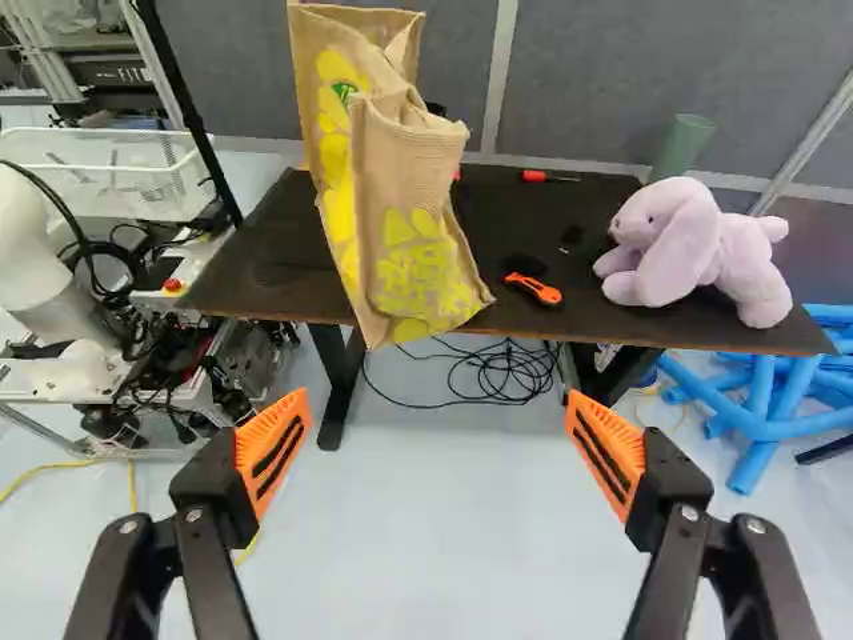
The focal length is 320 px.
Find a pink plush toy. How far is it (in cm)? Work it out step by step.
Location: (693, 254)
Endpoints: (610, 233), (771, 261)
Size in the image = √((771 − 610)² + (261 − 233)²) = 163 px
True size ≈ 24.0 cm
Distance = focal length × true size / size in the image = 320 × 24.0 / 163 = 47.1 cm
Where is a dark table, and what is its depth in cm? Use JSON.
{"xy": [267, 260], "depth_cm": 58.7}
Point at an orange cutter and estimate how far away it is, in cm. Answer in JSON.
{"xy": [535, 290], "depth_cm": 54.1}
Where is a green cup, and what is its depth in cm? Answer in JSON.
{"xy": [683, 146], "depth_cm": 80.7}
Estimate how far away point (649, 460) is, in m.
0.12
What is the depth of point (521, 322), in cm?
51.5
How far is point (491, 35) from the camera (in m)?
0.77
